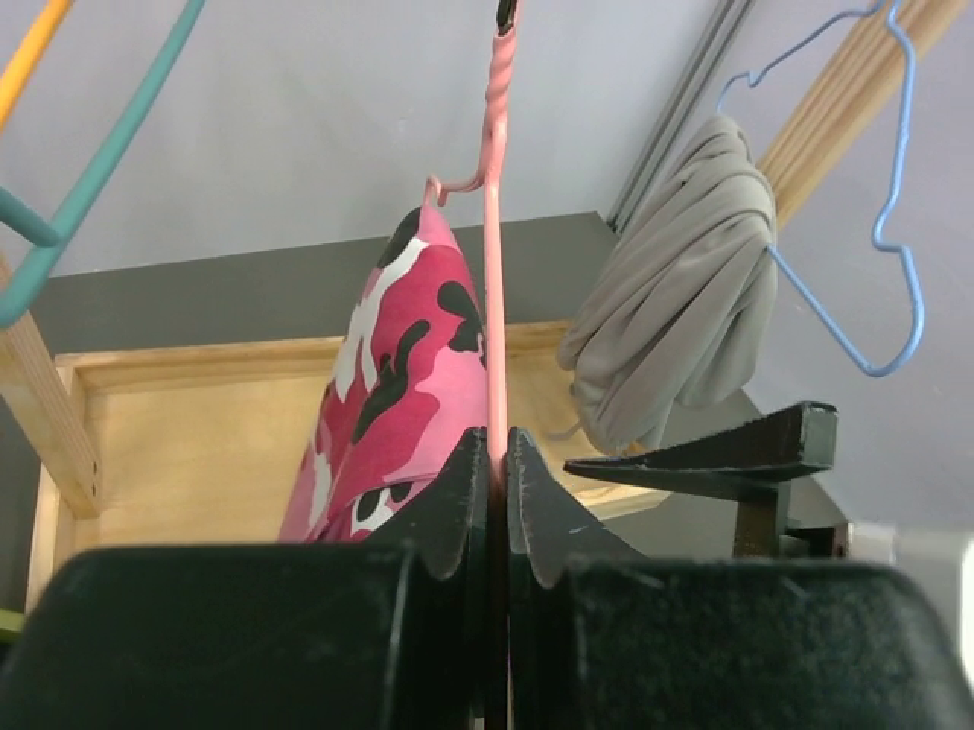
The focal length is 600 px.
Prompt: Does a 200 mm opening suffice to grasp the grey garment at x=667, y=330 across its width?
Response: yes

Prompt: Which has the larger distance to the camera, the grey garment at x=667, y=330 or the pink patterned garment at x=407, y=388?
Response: the grey garment

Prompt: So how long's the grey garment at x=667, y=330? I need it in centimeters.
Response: 26.1 cm

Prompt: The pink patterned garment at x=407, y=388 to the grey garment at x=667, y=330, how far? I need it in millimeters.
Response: 266 mm

